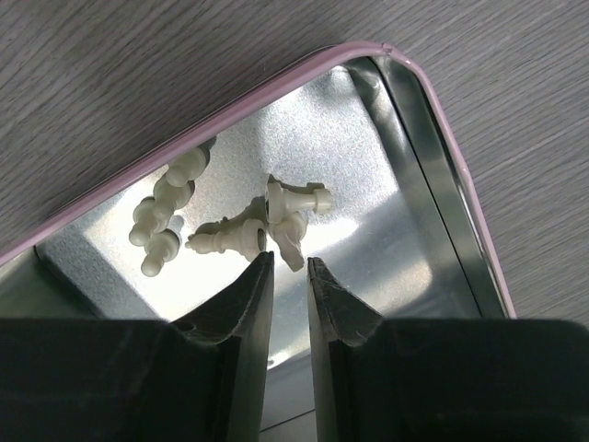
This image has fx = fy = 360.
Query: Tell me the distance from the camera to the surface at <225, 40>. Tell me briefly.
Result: The surface at <225, 40> is at a depth of 141 millimeters.
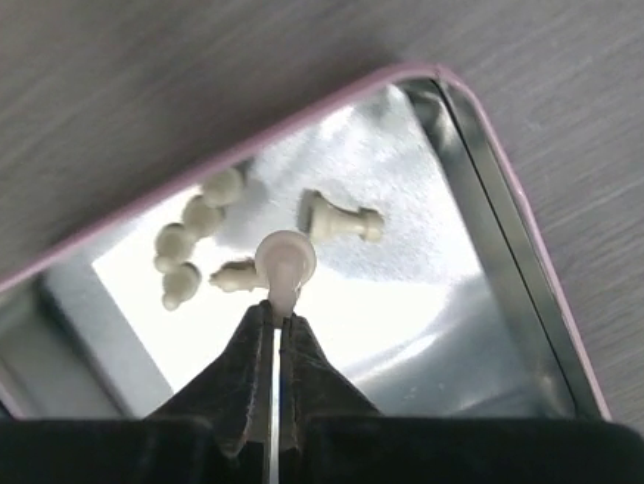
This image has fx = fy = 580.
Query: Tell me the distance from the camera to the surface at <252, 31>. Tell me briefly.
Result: The surface at <252, 31> is at a depth of 210 millimeters.
